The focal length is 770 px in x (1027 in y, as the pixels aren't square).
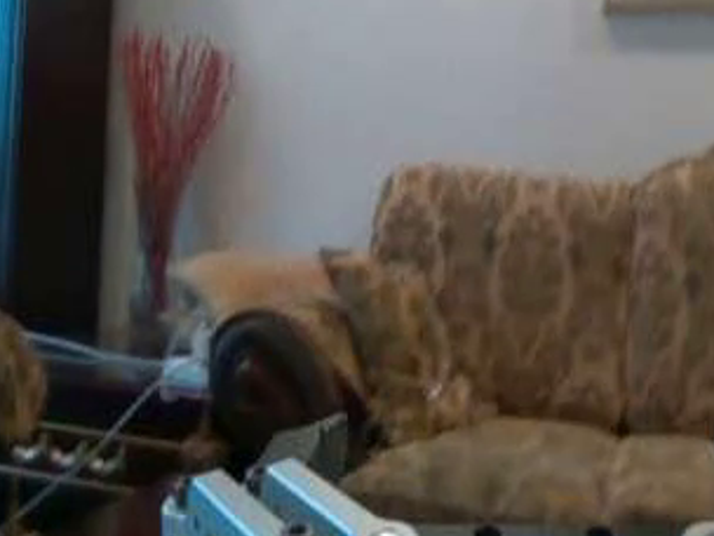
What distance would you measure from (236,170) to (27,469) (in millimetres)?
1041

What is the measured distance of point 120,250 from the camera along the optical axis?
2945mm

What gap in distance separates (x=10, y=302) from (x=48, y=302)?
16.8 centimetres

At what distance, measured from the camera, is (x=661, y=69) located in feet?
7.170

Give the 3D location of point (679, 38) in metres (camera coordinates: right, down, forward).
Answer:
(0.974, -0.518, 2.164)

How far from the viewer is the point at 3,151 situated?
8.476ft

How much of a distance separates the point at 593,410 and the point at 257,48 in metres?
1.502

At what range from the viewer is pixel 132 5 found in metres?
2.916

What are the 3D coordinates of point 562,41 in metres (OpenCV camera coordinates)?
(0.642, -0.531, 2.300)

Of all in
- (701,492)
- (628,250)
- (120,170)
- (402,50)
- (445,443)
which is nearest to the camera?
(701,492)

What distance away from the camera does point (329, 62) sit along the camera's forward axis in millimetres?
2608

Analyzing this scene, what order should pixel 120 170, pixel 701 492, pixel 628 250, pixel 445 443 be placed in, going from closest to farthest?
1. pixel 701 492
2. pixel 445 443
3. pixel 628 250
4. pixel 120 170

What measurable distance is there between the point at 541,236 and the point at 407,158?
1.965 ft

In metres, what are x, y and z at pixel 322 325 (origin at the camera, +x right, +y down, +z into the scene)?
(-0.066, 0.091, 1.693)

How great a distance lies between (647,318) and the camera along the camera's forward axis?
1910mm

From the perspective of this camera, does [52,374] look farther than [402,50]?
No

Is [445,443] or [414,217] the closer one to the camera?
[445,443]

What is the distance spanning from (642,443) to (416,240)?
29.19 inches

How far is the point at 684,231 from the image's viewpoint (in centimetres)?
191.4

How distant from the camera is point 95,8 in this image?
2836mm

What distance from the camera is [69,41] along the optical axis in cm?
274.9

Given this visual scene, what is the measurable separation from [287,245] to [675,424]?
1360 millimetres

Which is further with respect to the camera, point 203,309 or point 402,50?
point 402,50
